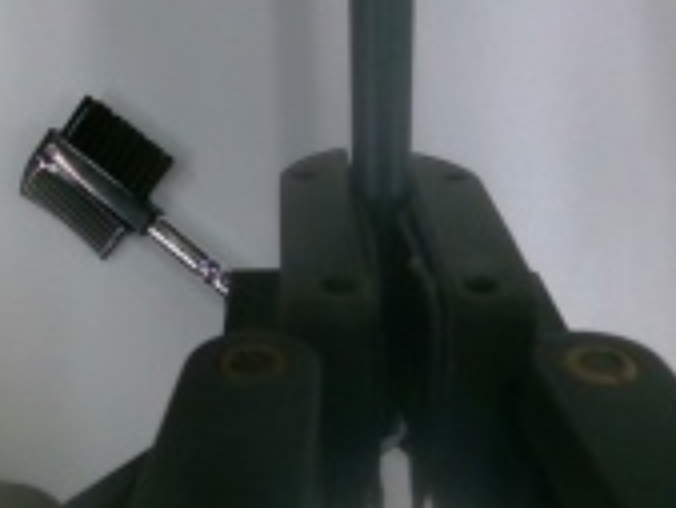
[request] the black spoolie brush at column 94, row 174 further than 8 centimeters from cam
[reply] Yes.
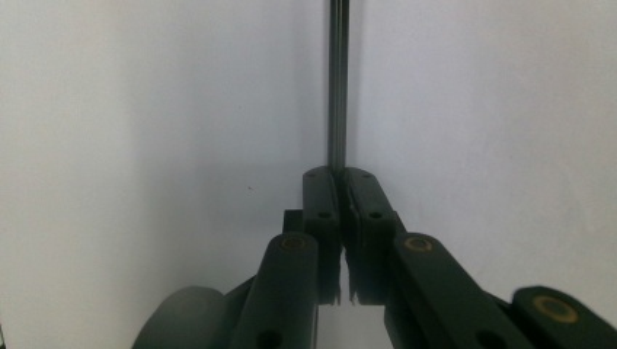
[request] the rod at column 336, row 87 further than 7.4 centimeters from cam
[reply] Yes.
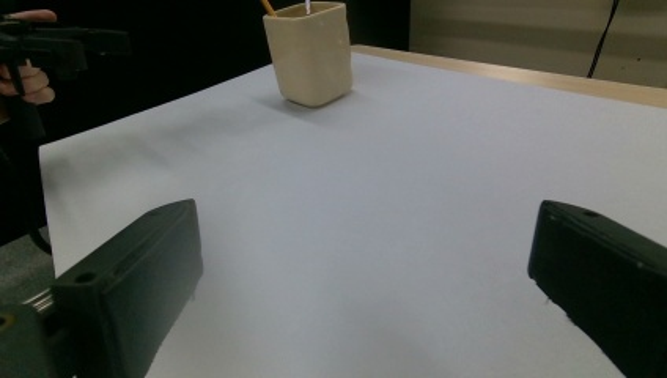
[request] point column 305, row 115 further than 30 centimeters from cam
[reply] Yes.
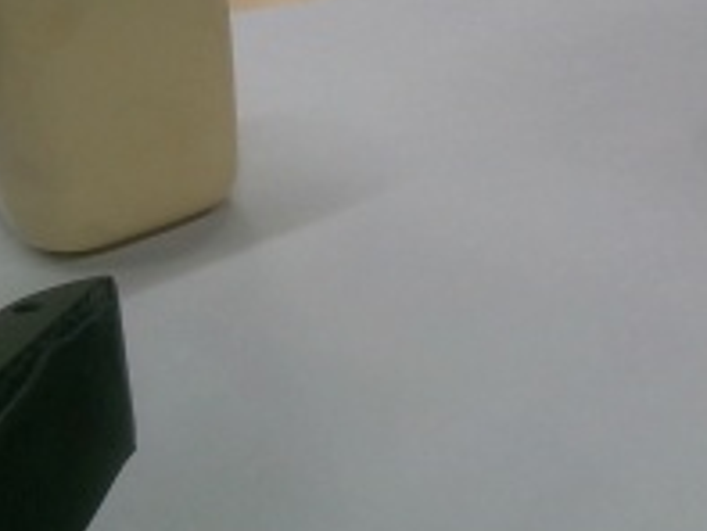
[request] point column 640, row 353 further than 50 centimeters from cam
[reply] No.
